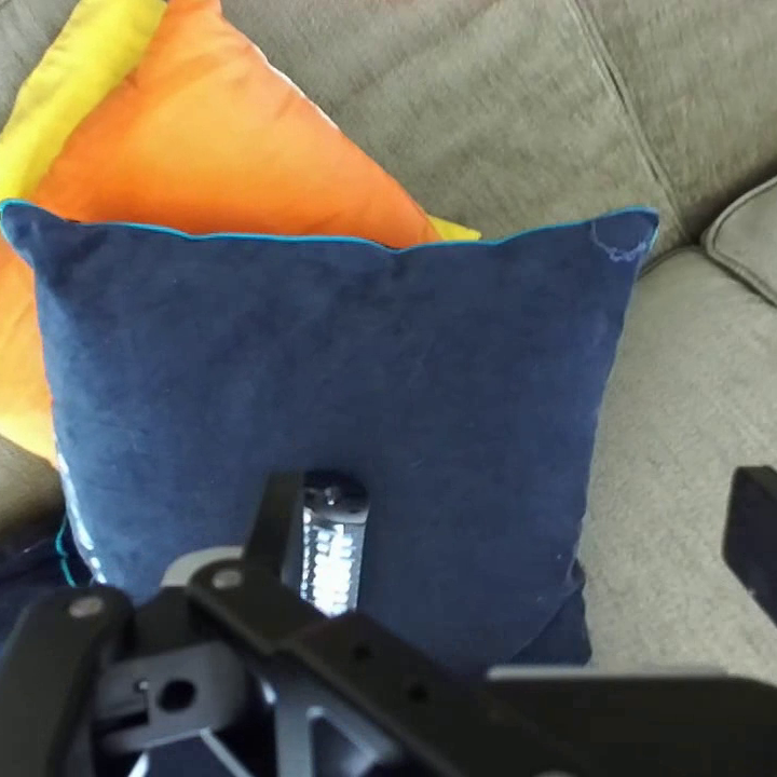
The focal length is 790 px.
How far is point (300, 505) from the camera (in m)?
0.15
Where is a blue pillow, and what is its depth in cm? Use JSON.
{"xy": [258, 354], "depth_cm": 49.0}
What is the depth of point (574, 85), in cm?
77.5
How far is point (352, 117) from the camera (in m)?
0.75
